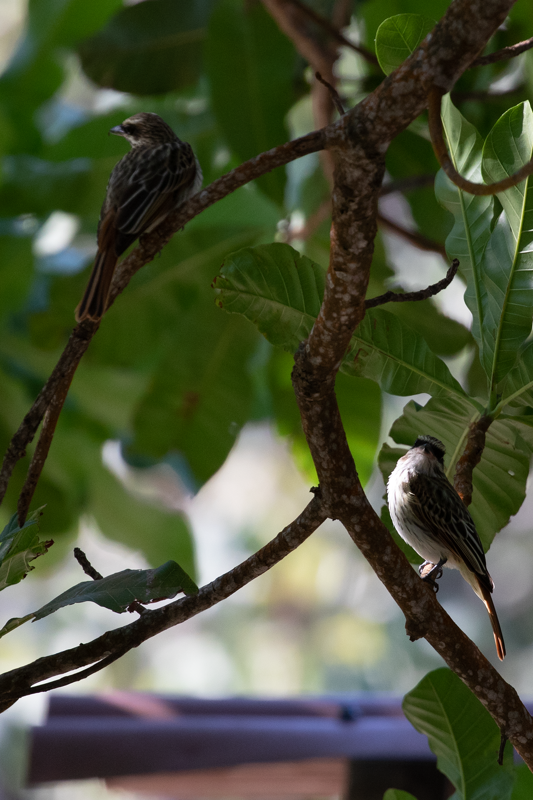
How long is the bird near [439, 523] physically?
[1] 0.111 meters
[2] 0.174 meters
[3] 0.072 meters

2

Longest visible extent of the green leaf near [466, 210]?
[1] 0.369 meters
[2] 0.191 meters

2

how far away is the thin twig near [42, 446] from the camera in this shot
[1] 1.547 meters
[2] 0.810 meters

2

Guess how far the bird near [439, 523] is from the lens.
[1] 0.870 meters
[2] 0.432 meters
[3] 0.106 meters
[4] 0.214 meters

1

Planning a pinch grasp on the bird near [439, 523]: how wide is it?
[1] 0.026 meters
[2] 0.109 meters
[3] 0.054 meters

3

